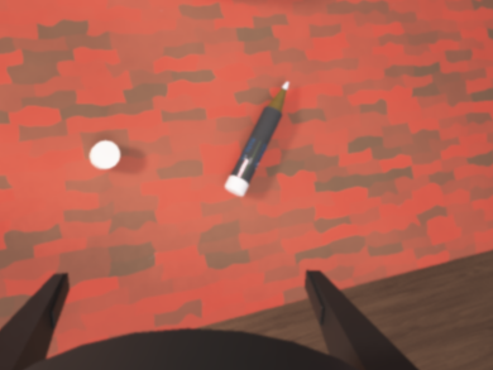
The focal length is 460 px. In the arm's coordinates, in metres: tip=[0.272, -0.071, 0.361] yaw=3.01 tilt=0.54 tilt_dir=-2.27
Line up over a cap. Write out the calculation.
Cap: pixel (104, 154)
Spot straight below the gripper: (91, 224)
Error right in the image ≈ 0.008 m
Error up in the image ≈ 0.056 m
Image right, in the arm's axes = (cos(yaw), sin(yaw)) = (cos(3.01), sin(3.01)) = (-0.991, 0.131)
Image up, in the arm's axes = (-sin(yaw), cos(yaw)) = (-0.131, -0.991)
Move = error right × image right + error up × image up = 0.008 × (-0.991, 0.131) + 0.056 × (-0.131, -0.991) = (-0.015, -0.054) m
Goal = tip + move = (0.272, -0.071) + (-0.015, -0.054) = (0.257, -0.125) m
Distance to move = √((-0.015)² + (-0.054)²) = 0.056 m
Lined up before the move (within 0.02 m)? 0.056 ≥ 0.02, so no
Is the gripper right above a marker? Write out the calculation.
Marker: pixel (257, 144)
Spot straight below the gripper: (91, 224)
Error right in the image ≈ 0.145 m
Error up in the image ≈ 0.068 m
Image right, in the arm's axes = (cos(yaw), sin(yaw)) = (cos(3.01), sin(3.01)) = (-0.991, 0.131)
Image up, in the arm's axes = (-sin(yaw), cos(yaw)) = (-0.131, -0.991)
Move = error right × image right + error up × image up = 0.145 × (-0.991, 0.131) + 0.068 × (-0.131, -0.991) = (-0.153, -0.048) m
Goal = tip + move = (0.272, -0.071) + (-0.153, -0.048) = (0.119, -0.119) m
Distance to move = √((-0.153)² + (-0.048)²) = 0.160 m
Lined up (within 0.02 m)? 0.160 ≥ 0.02, so no
